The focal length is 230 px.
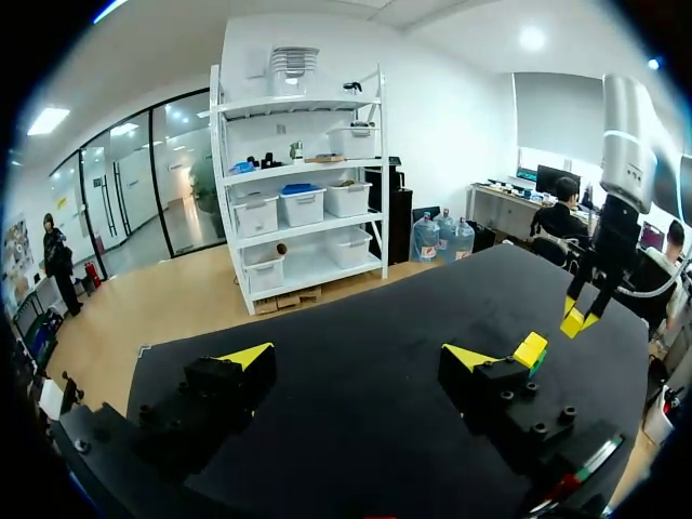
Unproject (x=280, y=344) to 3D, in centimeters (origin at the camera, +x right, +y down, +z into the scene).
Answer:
(-13.1, 13.8, 36.0)

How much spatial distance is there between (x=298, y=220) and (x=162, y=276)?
6.676ft

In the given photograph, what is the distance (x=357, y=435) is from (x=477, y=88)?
3.355m

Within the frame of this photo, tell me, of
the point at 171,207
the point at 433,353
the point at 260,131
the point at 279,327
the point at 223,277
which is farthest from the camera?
the point at 171,207

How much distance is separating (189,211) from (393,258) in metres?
2.530

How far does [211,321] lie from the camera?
1404mm

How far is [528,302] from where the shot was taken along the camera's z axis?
42.3 centimetres

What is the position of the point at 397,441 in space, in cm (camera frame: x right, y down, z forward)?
(4.9, 21.2, 20.8)

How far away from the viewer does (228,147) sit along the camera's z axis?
1.363 metres

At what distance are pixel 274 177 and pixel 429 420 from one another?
1.788 m

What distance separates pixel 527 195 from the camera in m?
1.877

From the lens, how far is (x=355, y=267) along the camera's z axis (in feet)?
5.771

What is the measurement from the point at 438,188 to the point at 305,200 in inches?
63.58

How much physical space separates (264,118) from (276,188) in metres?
0.592

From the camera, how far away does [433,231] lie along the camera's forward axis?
1972 millimetres

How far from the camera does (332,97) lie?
1.198 metres

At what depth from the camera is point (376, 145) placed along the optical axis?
1.720 metres

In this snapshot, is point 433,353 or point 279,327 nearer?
point 433,353

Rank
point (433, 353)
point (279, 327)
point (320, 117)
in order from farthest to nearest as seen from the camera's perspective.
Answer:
point (320, 117) → point (279, 327) → point (433, 353)

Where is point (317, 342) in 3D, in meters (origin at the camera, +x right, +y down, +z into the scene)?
(-0.066, 0.132, 0.368)

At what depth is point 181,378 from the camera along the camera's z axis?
0.260 metres

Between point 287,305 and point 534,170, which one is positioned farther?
point 534,170

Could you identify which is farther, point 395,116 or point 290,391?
point 395,116
